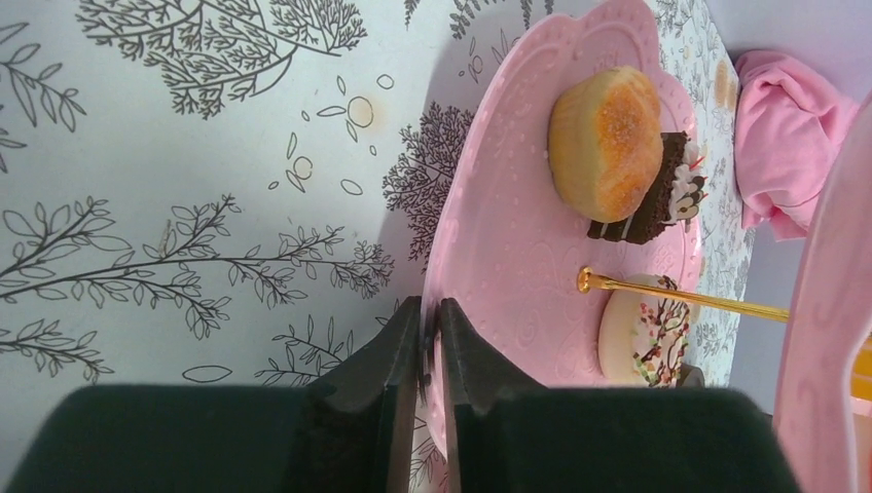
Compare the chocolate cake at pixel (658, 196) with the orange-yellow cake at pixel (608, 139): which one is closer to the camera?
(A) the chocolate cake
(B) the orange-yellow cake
(B) the orange-yellow cake
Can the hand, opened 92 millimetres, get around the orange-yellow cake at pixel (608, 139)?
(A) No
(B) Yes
(B) Yes
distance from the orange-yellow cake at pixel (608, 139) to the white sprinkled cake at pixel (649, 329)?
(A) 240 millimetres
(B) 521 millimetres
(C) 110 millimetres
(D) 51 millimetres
(C) 110 millimetres
